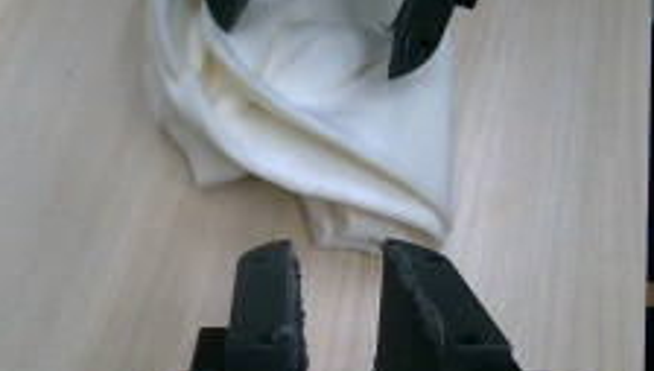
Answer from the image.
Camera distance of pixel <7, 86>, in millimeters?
Maybe 169 mm.

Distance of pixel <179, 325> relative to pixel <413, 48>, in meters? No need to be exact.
Just about 0.09 m.

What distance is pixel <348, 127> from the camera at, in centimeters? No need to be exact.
16 cm.

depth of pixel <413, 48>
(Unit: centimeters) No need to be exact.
Roughly 15 cm.

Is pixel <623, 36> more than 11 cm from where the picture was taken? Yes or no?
Yes.

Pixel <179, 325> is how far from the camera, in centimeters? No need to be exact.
It's about 15 cm away.

